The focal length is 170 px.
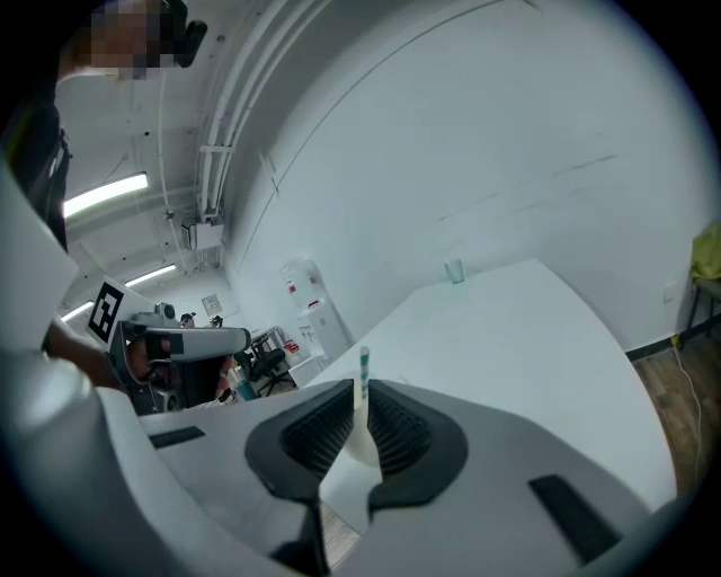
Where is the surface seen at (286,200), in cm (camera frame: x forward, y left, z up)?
(136.9, 67.1, 80.2)

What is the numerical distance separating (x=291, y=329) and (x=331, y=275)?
127.0cm

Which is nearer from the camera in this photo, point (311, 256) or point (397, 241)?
point (397, 241)

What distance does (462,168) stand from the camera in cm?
61.8

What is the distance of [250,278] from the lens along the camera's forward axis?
2475 mm

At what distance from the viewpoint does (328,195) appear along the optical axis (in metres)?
1.102

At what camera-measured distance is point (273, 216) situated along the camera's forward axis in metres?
1.570

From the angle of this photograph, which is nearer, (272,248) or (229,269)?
(272,248)

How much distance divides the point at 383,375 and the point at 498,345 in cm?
23.8

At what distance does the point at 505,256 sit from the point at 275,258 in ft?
6.590

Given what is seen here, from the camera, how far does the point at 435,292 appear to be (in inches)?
28.51

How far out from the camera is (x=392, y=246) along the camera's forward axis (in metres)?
0.976

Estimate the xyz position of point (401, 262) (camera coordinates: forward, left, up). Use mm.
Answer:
(975, -239, 155)

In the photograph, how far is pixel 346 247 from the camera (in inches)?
46.25

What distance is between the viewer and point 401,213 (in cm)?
87.5

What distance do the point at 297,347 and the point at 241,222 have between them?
194.8 centimetres

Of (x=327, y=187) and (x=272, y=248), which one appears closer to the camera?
(x=327, y=187)
